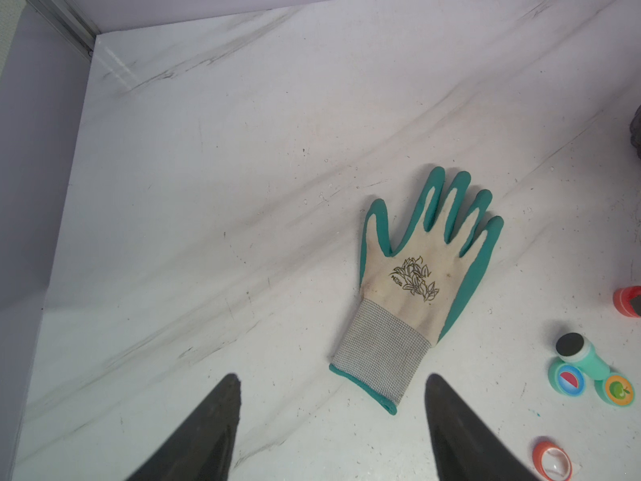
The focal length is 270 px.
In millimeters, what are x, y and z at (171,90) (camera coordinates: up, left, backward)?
(187, 197, -370)

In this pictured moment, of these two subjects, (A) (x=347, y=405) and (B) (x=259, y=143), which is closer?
(A) (x=347, y=405)

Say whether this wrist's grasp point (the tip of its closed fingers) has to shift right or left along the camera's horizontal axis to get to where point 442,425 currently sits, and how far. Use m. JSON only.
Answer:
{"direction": "right", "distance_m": 0.032}

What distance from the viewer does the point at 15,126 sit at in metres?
0.330

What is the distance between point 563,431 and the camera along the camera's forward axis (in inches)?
8.80

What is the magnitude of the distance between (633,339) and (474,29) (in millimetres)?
367

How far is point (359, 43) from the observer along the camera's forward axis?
35.2cm

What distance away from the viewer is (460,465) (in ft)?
0.239

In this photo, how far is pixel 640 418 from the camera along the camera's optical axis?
218 millimetres

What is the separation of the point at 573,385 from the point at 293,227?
0.960 feet

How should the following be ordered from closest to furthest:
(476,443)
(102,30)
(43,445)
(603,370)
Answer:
(476,443) < (603,370) < (43,445) < (102,30)

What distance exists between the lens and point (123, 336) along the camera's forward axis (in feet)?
0.970

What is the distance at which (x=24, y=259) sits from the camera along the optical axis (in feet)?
1.062

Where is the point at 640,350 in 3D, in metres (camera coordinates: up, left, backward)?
(-0.093, -0.291, -0.230)

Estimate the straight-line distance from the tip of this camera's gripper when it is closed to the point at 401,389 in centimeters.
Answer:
17.8

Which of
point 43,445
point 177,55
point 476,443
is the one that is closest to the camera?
point 476,443

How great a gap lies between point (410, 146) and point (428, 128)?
1.22 inches

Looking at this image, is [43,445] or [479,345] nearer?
[479,345]

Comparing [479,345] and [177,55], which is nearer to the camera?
[479,345]

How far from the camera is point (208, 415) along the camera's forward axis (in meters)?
0.074

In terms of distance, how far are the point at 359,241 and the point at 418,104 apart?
0.175 metres

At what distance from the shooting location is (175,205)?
12.83 inches

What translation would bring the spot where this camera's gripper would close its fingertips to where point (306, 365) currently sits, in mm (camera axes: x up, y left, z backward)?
(-64, 18, -168)

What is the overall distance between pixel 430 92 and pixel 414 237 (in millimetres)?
180

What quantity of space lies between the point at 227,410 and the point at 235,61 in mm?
406

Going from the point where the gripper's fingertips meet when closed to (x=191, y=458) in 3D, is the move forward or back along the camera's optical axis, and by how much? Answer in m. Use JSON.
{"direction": "back", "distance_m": 0.033}

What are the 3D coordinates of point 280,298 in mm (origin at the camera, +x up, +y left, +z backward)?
(-56, 41, -283)
